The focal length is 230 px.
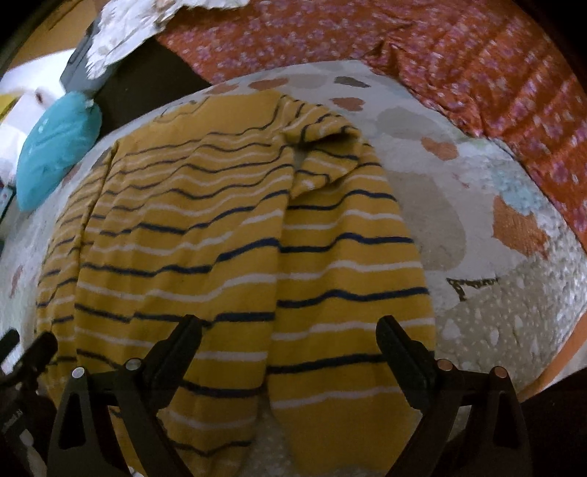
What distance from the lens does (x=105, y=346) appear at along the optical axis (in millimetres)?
124

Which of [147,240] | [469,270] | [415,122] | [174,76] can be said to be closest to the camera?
[469,270]

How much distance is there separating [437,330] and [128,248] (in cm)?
24.4

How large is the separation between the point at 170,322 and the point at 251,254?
2.82 inches

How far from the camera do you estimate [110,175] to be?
25.3 centimetres

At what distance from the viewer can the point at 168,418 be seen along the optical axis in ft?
0.30

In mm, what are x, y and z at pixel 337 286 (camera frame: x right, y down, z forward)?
(29, 20, 134)

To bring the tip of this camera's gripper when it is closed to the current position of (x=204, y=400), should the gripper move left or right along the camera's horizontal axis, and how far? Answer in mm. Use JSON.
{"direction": "left", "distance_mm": 47}

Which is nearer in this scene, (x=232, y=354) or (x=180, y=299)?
(x=232, y=354)

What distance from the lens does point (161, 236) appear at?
6.72 inches

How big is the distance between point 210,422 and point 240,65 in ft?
2.20

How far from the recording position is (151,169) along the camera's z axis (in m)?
0.24

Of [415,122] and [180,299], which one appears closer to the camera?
[180,299]

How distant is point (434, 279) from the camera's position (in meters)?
0.14

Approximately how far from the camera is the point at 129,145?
296mm

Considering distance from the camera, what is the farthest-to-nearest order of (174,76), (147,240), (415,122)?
(174,76), (415,122), (147,240)

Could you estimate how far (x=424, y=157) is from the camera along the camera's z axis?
0.708 ft

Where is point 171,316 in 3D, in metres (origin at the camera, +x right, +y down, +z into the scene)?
(-0.079, 0.043, 0.132)

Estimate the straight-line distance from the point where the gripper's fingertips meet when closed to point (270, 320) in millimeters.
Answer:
15

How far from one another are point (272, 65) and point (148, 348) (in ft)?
2.10

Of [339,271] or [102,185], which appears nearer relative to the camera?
[339,271]

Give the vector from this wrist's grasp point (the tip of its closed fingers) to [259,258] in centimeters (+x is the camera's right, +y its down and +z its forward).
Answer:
(-1.8, -3.3, 0.1)

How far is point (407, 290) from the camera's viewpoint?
0.432 feet

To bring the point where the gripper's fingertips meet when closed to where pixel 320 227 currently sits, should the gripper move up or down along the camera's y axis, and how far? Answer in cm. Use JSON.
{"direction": "up", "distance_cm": 5.5}

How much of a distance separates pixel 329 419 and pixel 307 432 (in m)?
0.01

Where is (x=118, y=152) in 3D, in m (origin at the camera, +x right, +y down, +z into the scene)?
(-0.312, -0.183, 0.295)

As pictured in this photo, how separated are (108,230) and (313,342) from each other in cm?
21.9
